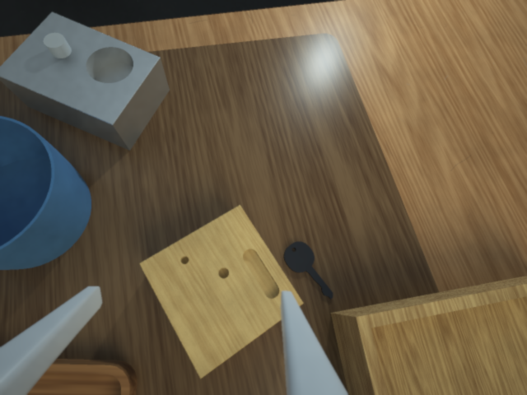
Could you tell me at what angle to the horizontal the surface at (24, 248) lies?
Roughly 89°.
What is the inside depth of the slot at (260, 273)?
Roughly 5 millimeters.
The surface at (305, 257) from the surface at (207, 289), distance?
Roughly 98 millimeters.
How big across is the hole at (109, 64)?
Roughly 41 millimeters.
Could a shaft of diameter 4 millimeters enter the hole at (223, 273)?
Yes.
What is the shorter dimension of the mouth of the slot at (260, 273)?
Roughly 12 millimeters.
